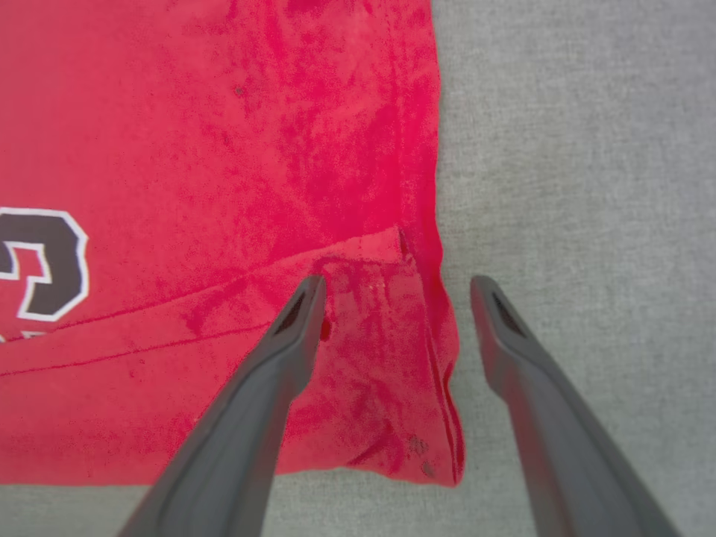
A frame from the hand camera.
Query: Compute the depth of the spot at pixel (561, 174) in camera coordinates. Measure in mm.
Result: I'd estimate 129 mm.
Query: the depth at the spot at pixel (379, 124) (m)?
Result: It's roughly 0.135 m from the lens.
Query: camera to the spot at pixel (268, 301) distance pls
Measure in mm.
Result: Looks like 139 mm.
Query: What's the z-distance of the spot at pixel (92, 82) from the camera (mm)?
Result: Depth: 155 mm.
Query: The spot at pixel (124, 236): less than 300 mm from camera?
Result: Yep.
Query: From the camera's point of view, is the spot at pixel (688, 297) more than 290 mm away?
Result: Nope.
